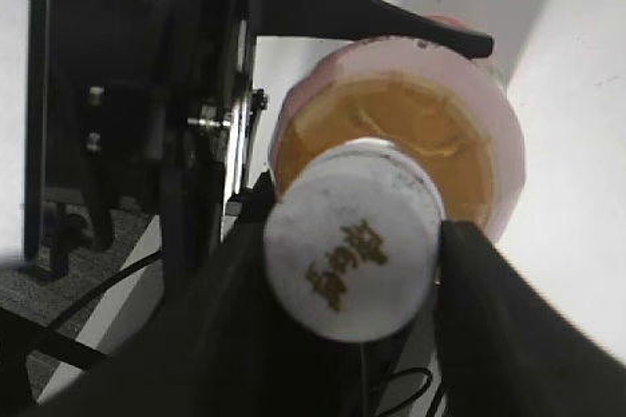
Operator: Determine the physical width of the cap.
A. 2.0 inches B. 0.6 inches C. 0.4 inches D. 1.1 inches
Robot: D
